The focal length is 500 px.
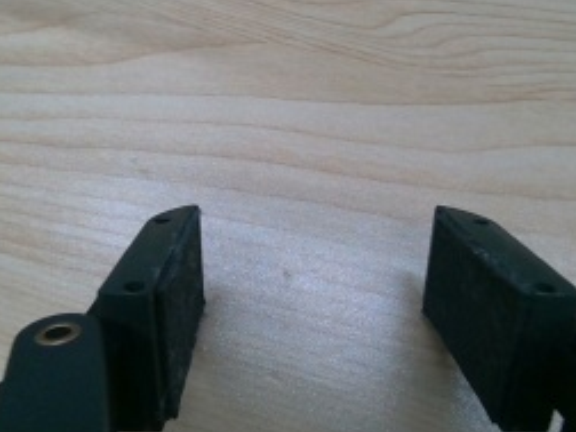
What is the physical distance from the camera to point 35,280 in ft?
0.371

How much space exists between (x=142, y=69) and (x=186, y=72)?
0.043ft

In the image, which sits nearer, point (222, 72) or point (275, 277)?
point (275, 277)

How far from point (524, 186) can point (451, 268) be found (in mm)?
56

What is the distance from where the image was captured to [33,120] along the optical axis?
0.138 m

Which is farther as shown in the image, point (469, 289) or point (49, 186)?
point (49, 186)

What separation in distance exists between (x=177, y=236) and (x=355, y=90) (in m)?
0.081

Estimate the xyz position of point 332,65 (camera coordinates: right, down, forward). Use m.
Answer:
(0.013, -0.045, 0.149)

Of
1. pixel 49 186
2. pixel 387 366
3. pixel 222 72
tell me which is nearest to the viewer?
pixel 387 366

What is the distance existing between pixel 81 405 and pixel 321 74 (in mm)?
118

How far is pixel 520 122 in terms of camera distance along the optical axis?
13.8cm

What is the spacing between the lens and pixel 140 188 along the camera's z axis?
4.96 inches

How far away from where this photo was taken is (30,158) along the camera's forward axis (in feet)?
0.428

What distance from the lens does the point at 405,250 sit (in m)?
0.118

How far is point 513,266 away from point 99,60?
13.0 centimetres

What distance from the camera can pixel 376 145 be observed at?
0.134m

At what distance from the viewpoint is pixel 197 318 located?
104mm

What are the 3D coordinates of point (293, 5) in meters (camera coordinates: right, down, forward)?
(0.002, -0.068, 0.163)

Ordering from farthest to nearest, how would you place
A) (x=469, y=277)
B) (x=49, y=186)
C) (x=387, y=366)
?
1. (x=49, y=186)
2. (x=387, y=366)
3. (x=469, y=277)

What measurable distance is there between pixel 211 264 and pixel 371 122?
2.34 inches

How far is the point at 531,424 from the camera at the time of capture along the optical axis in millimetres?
72

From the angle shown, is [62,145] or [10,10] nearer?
[62,145]

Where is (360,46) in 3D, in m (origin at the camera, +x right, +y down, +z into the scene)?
(0.022, -0.051, 0.153)
